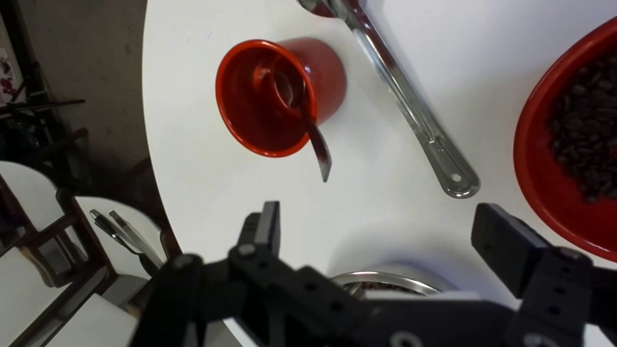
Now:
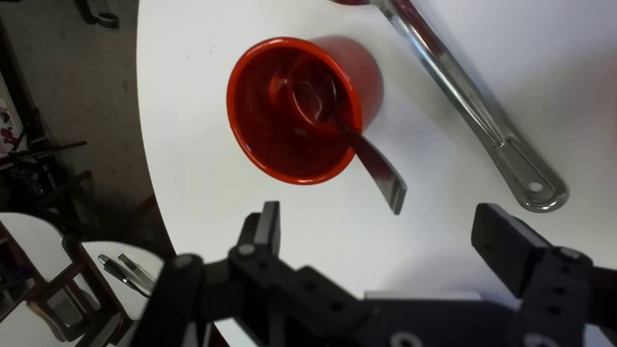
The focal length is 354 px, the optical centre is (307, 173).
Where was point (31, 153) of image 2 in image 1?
[29, 105]
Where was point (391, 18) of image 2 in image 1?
[353, 30]
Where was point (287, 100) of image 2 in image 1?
[268, 87]
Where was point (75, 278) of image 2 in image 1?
[66, 230]
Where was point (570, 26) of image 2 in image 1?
[486, 55]
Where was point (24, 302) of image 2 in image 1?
[15, 248]
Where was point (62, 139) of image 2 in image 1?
[60, 95]
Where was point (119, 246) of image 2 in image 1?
[111, 203]
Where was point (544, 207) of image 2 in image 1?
[461, 194]
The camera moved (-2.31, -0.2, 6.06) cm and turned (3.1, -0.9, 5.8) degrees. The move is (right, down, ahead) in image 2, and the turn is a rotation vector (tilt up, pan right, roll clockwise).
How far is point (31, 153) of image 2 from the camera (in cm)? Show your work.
Match in image 1: (29, 105)
Lens distortion: small
Corrected for the turn = (29, 105) rotated by (-3.1, 0.9, -5.8) degrees = (35, 153)
Disparity in x = 35 - 31 = 4 px, too small to triangulate
Estimated depth ≈ 159.2 cm
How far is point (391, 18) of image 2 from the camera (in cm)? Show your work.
Match in image 1: (353, 30)
Lens distortion: small
Corrected for the turn = (353, 30) rotated by (-3.1, 0.9, -5.8) degrees = (344, 47)
Disparity in x = 344 - 391 = -47 px
Pixels from centre = 344 - 307 = 37 px
Depth = (focal length · move right - pixels from centre · move ahead) / disparity = (354 · (-2.31) - 37 · 6.06) / (-47) = (-817.74 - 224.22) / (-47) = -1041.96 / (-47) = 22.2 cm
